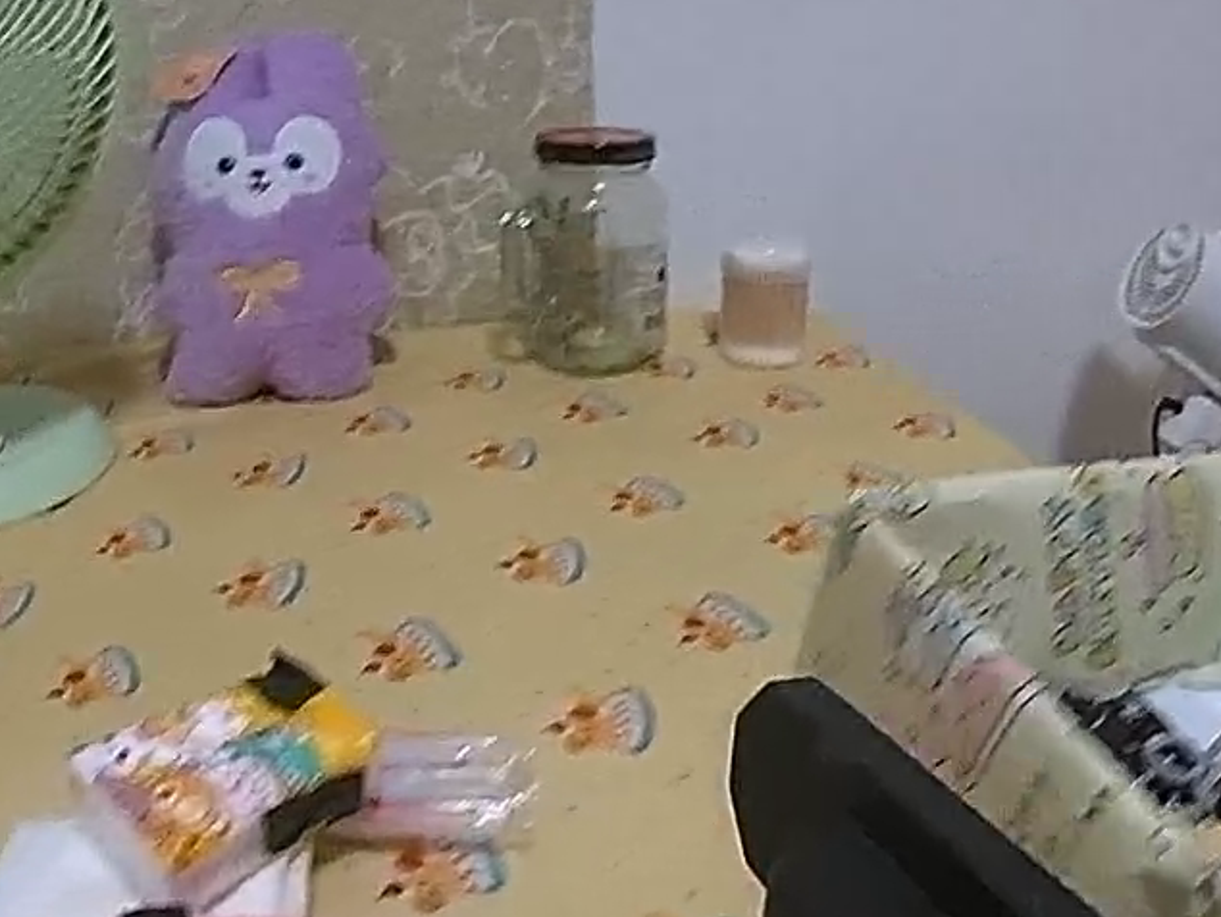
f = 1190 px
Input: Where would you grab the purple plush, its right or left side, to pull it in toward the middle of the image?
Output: right
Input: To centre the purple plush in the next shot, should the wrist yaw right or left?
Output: left
